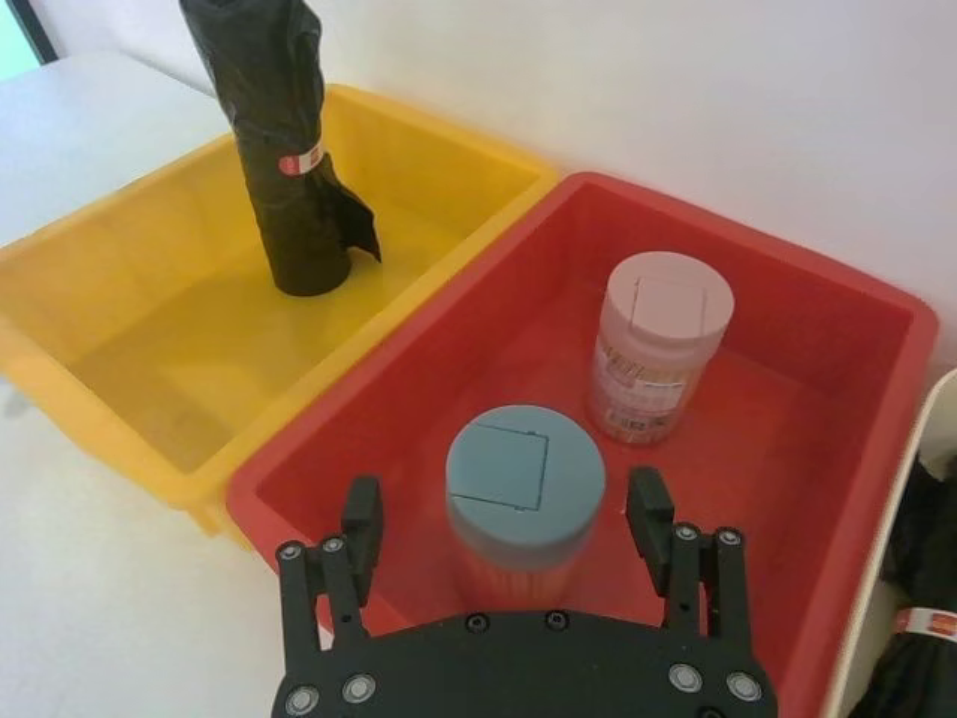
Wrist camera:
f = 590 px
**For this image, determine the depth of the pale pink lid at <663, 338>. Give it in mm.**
Somewhere near 221mm.

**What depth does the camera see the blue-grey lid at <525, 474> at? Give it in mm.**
The camera is 179mm from the blue-grey lid at <525, 474>.

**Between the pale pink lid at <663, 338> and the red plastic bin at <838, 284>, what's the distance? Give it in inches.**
Roughly 4.0in.

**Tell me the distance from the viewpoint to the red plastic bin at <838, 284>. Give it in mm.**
It's roughly 259mm from the lens.

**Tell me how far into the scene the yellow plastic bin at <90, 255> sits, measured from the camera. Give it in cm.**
It's 29.6cm away.

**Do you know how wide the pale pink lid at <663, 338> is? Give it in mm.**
47mm wide.

